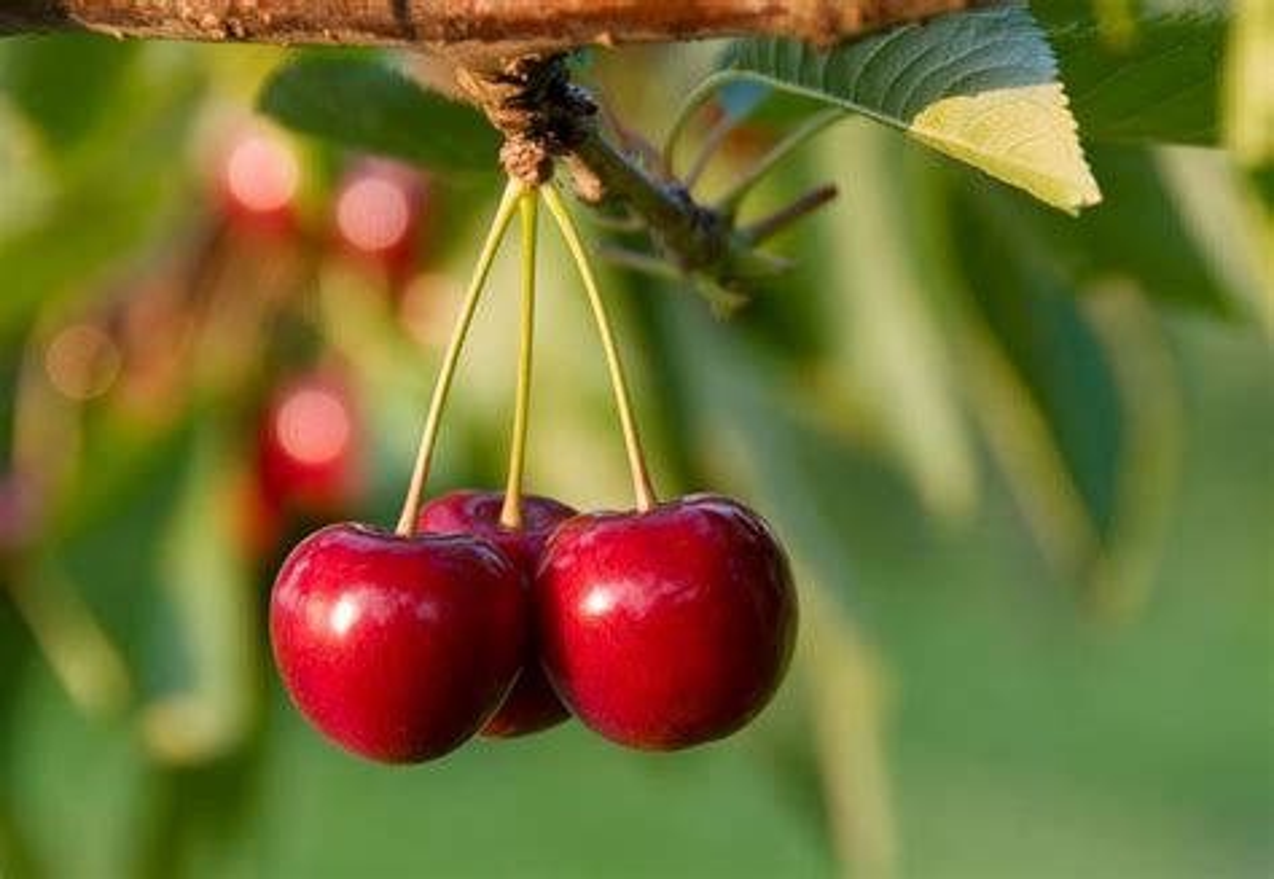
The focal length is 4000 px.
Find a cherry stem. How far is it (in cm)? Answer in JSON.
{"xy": [455, 358], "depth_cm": 39.6}
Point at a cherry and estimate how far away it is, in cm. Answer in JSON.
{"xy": [667, 619], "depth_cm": 37.8}
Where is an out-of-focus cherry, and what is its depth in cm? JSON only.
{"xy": [383, 213], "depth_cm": 68.4}
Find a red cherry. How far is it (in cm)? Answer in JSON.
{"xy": [399, 638], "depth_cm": 37.8}
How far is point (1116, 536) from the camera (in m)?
0.62
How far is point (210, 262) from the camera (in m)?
0.73
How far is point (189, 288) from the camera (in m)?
0.73
